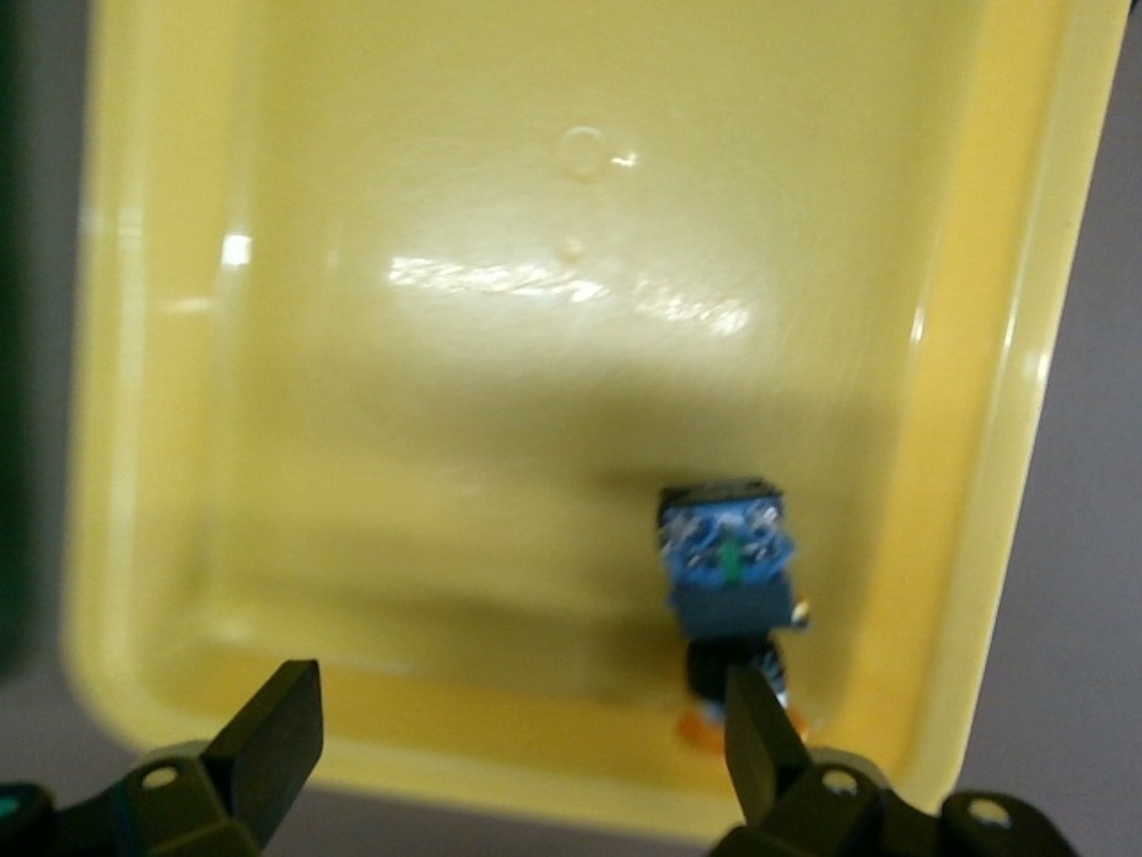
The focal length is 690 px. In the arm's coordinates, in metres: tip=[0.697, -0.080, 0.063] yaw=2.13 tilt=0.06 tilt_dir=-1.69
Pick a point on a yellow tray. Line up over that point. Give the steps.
Yellow tray: at (355, 447)
Where the gripper would land: (549, 595)
Offset right in the picture ≈ -0.062 m
Offset up in the picture ≈ 0.050 m
Picture right, in the arm's axes = (cos(yaw), sin(yaw)) = (cos(2.13), sin(2.13)) = (-0.531, 0.848)
Picture up, in the arm's axes = (-sin(yaw), cos(yaw)) = (-0.848, -0.531)
Move = offset right × picture right + offset up × picture up = -0.062 × (-0.531, 0.848) + 0.050 × (-0.848, -0.531) = (-0.009, -0.079) m
Target = tip + move = (0.697, -0.080) + (-0.009, -0.079) = (0.688, -0.159) m
Length of the move = √((-0.009)² + (-0.079)²) = 0.080 m
Lined up already (within 0.02 m)? 0.080 ≥ 0.02, so no
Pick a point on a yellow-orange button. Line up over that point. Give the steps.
Yellow-orange button: at (707, 732)
Where the gripper would land: (549, 595)
Offset right in the picture ≈ 0.049 m
Offset up in the picture ≈ -0.038 m
Picture right, in the arm's axes = (cos(yaw), sin(yaw)) = (cos(2.13), sin(2.13)) = (-0.531, 0.848)
Picture up, in the arm's axes = (-sin(yaw), cos(yaw)) = (-0.848, -0.531)
Move = offset right × picture right + offset up × picture up = 0.049 × (-0.531, 0.848) + (-0.038) × (-0.848, -0.531) = (0.006, 0.062) m
Target = tip + move = (0.697, -0.080) + (0.006, 0.062) = (0.703, -0.018) m
Length of the move = √(0.006² + 0.062²) = 0.062 m
Lined up already (within 0.02 m)? 0.062 ≥ 0.02, so no
